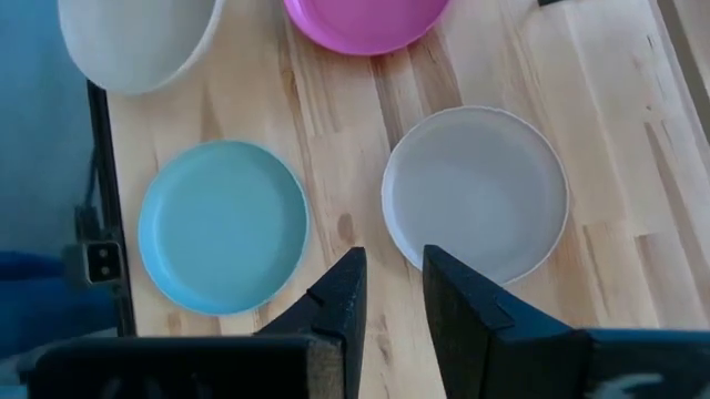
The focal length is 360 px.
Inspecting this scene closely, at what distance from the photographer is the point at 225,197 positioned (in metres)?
0.401

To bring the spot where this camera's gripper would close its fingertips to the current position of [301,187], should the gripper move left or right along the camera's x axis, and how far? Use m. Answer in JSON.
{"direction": "left", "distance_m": 0.075}

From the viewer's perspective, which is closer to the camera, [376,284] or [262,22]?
[376,284]

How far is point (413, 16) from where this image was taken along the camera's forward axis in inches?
15.80

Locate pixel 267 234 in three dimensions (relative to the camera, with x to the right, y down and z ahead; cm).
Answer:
(-10.3, 3.7, 39.2)

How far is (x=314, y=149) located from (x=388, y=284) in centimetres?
16.8

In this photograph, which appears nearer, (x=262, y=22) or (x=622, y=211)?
(x=622, y=211)

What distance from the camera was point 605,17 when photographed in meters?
0.394

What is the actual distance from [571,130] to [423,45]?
18.6cm

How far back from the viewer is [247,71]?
41.8 centimetres

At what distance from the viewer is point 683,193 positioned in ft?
1.206

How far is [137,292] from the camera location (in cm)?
39.8

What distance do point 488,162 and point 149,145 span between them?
385 millimetres

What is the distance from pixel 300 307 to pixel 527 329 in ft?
0.133

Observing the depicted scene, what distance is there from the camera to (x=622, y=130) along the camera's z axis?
37.9 centimetres

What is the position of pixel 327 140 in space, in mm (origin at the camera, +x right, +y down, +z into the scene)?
(-38, -67, 402)

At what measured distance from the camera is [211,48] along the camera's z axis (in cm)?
42.4

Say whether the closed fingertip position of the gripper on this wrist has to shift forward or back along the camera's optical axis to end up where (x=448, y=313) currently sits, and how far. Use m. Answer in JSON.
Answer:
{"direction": "back", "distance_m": 0.028}

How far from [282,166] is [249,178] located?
0.044 meters

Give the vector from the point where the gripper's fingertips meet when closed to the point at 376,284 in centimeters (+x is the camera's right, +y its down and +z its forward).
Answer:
(0.5, 7.0, 27.2)

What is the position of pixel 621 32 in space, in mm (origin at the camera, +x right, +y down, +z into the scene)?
(284, -184, 391)

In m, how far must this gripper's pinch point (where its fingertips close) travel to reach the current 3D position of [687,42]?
0.271

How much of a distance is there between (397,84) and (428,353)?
0.290 meters

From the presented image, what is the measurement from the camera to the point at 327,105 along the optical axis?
15.98 inches
